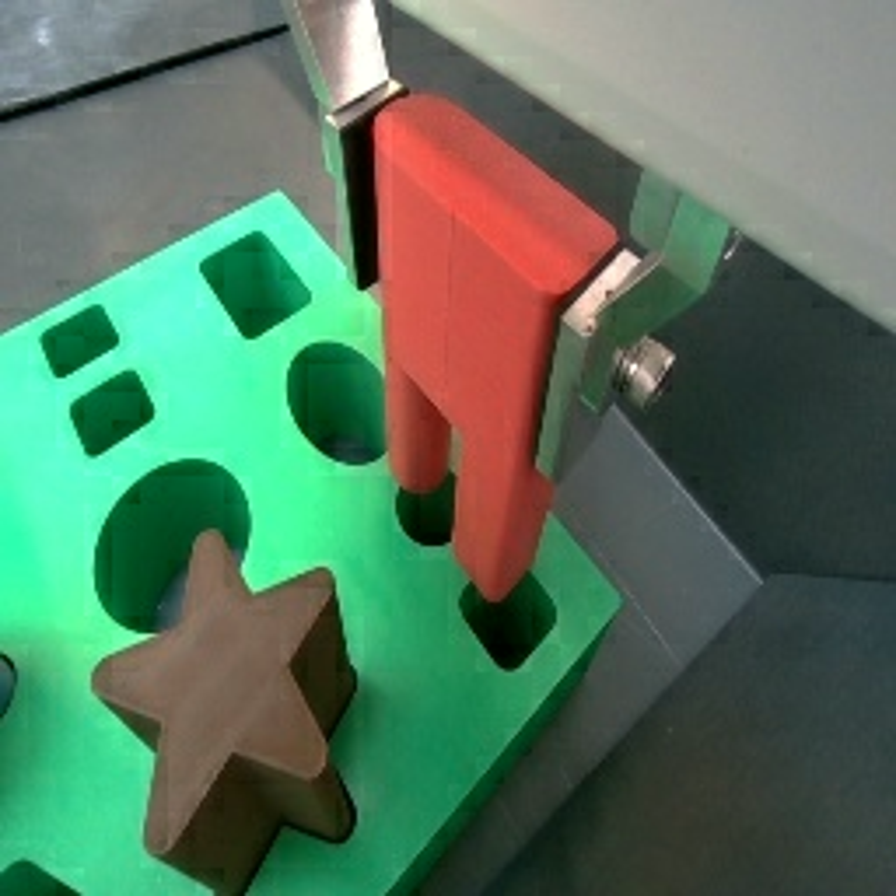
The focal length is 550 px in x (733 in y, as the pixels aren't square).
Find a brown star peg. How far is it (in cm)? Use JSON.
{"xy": [239, 701], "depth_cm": 11.5}
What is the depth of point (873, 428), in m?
0.202
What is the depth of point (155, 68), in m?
0.440
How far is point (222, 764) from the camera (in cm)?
10.9
